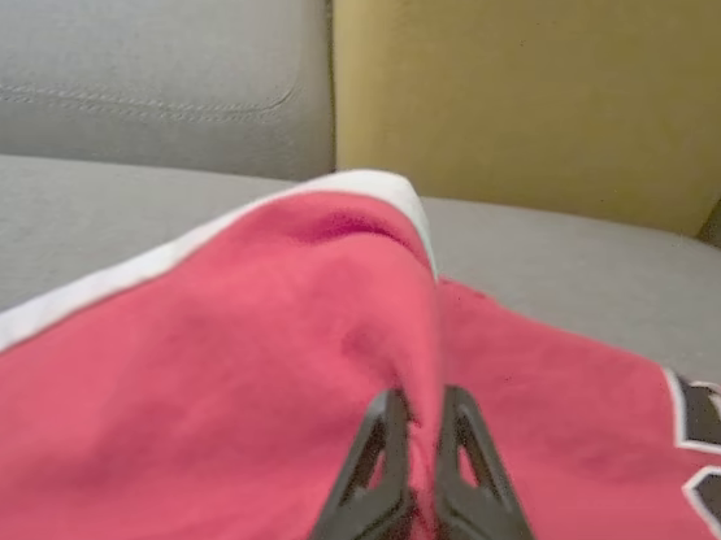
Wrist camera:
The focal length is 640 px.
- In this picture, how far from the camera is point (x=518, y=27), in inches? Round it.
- About 16 inches
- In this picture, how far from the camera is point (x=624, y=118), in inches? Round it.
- About 17 inches
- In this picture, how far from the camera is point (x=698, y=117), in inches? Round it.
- About 16 inches
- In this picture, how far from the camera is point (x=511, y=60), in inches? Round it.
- About 16 inches
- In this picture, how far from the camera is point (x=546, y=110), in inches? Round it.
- About 17 inches
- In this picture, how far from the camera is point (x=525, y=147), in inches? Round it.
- About 17 inches
